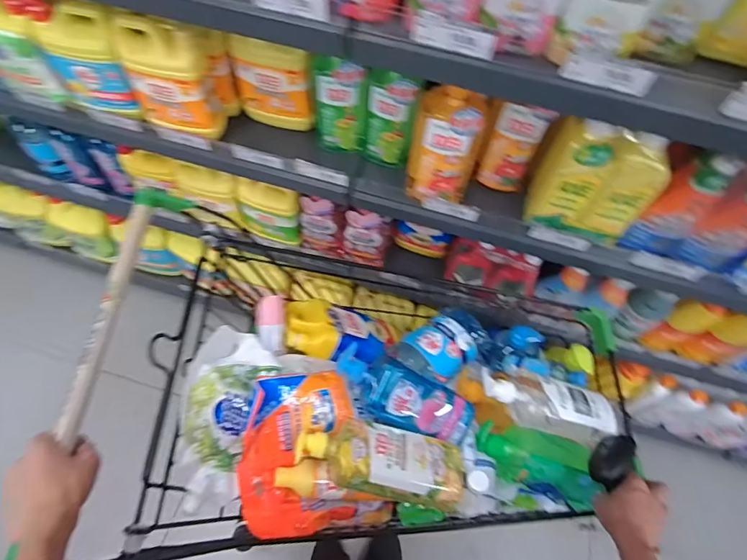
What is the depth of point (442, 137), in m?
0.74
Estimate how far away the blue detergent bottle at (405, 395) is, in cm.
74.3
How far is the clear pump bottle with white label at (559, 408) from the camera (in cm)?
76.4
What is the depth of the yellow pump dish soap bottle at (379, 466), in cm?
66.6
